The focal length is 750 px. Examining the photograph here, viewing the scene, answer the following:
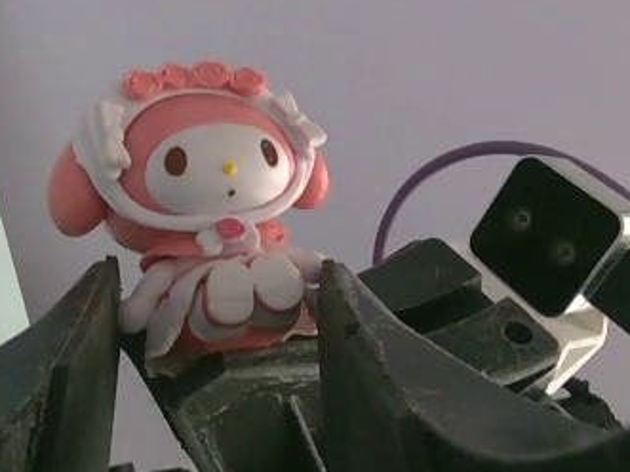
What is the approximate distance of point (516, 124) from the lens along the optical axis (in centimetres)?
74.7

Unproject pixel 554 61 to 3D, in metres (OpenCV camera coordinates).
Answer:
(0.231, -0.170, 0.741)

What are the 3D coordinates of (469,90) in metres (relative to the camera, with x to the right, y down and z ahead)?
(0.149, -0.143, 0.741)

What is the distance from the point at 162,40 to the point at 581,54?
0.408m

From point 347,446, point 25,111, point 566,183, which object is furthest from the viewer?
point 25,111

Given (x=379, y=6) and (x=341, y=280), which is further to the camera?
(x=379, y=6)

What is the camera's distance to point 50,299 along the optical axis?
0.739 metres

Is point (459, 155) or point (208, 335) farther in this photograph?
point (459, 155)

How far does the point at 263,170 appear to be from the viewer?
14.8 centimetres

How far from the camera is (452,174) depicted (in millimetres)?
749

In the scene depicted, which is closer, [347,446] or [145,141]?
[347,446]

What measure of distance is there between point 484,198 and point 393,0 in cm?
21.4

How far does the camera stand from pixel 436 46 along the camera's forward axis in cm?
73.4

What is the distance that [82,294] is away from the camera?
12.0cm

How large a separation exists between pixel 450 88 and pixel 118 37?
1.086 feet

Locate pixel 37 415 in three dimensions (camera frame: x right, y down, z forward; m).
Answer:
(-0.029, 0.019, 0.075)

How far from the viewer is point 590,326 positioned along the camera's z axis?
0.836 feet

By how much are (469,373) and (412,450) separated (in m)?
0.026

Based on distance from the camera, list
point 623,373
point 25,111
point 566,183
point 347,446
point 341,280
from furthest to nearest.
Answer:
point 623,373
point 25,111
point 566,183
point 341,280
point 347,446

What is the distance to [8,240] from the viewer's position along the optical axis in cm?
72.8

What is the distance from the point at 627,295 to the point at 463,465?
0.219m

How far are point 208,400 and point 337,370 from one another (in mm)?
53

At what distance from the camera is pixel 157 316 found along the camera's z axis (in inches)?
5.42
